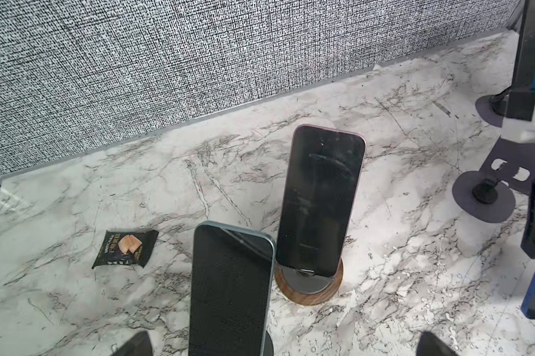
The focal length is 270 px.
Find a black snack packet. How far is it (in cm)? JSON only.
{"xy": [126, 246], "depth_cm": 36.9}
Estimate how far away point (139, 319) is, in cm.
34.0
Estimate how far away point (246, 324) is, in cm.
23.0
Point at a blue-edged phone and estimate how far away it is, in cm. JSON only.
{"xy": [235, 253], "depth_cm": 21.8}
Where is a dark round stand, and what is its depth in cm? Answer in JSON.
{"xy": [483, 195], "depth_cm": 39.0}
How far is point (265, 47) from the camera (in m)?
0.50
